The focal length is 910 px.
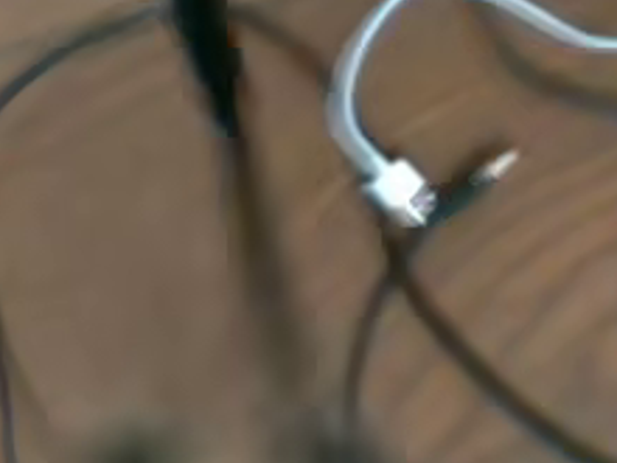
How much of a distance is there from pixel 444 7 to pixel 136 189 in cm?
14.9

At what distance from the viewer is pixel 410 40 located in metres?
0.377

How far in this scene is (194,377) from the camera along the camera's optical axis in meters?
0.370

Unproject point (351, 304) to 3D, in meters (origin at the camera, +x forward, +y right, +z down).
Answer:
(0.366, 0.016, 0.029)

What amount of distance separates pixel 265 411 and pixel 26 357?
0.104m

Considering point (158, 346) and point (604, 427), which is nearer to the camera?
point (604, 427)

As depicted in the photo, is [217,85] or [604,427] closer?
[604,427]

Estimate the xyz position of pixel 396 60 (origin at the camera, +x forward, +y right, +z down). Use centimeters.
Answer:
(37.7, 3.6, -7.0)

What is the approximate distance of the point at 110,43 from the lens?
39.3cm

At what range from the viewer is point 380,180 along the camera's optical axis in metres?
0.369

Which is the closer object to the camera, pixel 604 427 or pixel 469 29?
pixel 604 427

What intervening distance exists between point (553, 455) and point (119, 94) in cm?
22.7

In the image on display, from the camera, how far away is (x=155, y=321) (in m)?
0.375

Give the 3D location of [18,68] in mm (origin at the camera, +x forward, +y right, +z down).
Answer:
(397, -131, -73)

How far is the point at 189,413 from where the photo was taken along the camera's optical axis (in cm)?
36.8

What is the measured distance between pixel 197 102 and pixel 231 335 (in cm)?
9.9

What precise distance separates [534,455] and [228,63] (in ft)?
0.645

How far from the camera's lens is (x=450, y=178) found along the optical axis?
0.368m

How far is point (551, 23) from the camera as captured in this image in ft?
1.216

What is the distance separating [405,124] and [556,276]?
0.272 feet

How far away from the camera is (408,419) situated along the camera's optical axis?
1.176ft
